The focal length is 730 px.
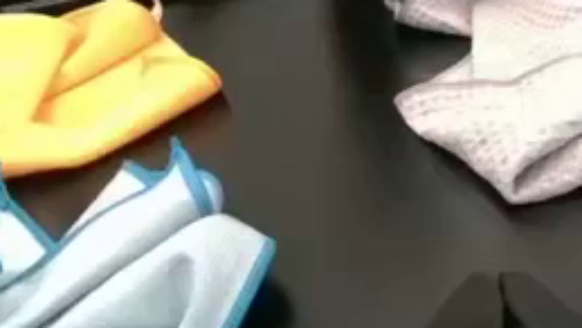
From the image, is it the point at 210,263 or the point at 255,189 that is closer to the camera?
the point at 210,263

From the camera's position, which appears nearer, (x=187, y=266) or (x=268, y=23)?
(x=187, y=266)

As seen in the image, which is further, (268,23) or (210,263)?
(268,23)

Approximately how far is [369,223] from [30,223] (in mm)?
185

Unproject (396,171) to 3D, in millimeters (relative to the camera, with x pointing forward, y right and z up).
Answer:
(378, 56, -4)

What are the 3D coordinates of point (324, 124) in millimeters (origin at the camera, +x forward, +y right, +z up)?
(440, 22, 23)

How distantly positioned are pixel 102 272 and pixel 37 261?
0.177 feet

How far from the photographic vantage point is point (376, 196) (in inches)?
14.27

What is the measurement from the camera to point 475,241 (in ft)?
1.033

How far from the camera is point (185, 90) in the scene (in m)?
0.487

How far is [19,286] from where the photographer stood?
1.129 feet

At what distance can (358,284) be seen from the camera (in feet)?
1.018

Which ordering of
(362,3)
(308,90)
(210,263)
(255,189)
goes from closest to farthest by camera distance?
1. (210,263)
2. (255,189)
3. (308,90)
4. (362,3)

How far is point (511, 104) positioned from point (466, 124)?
27 mm

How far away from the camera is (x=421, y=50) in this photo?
49.7 centimetres

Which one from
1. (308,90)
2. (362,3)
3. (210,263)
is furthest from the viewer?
(362,3)

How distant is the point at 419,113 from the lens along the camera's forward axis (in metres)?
0.397

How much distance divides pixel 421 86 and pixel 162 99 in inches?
6.61

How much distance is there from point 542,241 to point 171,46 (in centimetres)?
36.5

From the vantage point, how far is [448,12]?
0.497 m

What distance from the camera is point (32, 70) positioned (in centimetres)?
51.7

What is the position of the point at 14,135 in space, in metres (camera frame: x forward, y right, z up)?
(0.459, -0.158, 0.016)
